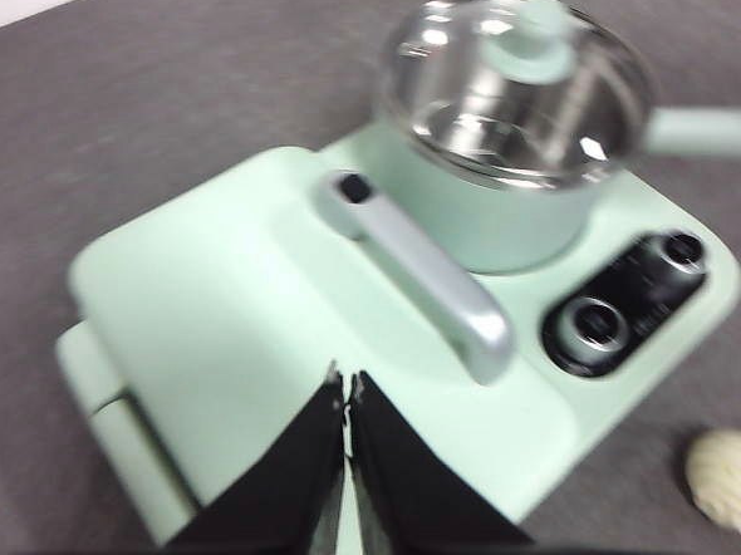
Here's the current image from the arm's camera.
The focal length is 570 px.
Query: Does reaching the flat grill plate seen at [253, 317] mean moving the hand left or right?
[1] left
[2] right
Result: [1] left
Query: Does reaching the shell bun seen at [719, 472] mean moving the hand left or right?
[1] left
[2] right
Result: [2] right
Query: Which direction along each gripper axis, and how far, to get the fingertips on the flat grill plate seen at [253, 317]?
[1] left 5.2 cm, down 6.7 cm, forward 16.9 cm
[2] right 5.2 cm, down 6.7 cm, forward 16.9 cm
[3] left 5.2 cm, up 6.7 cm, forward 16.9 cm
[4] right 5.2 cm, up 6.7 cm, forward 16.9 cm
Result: [1] left 5.2 cm, down 6.7 cm, forward 16.9 cm
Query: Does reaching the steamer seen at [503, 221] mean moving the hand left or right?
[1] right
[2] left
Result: [1] right
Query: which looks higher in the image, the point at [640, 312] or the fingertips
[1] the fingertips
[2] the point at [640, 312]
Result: [2] the point at [640, 312]
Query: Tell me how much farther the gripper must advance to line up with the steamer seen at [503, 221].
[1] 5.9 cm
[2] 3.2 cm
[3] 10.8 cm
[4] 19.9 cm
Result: [4] 19.9 cm
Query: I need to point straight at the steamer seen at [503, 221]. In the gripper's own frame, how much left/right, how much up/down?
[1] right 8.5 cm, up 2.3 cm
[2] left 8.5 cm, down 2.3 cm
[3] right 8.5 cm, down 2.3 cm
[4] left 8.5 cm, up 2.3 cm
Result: [3] right 8.5 cm, down 2.3 cm
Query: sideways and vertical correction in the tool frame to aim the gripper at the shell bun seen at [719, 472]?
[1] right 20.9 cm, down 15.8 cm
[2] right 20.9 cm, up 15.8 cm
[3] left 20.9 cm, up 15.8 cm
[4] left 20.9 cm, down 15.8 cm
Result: [1] right 20.9 cm, down 15.8 cm
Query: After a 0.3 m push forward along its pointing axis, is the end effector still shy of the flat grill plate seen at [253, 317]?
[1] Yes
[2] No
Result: [2] No
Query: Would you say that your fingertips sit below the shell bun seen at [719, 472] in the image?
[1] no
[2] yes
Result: [1] no
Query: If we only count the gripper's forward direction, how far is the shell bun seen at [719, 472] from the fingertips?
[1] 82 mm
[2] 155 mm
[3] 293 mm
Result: [2] 155 mm
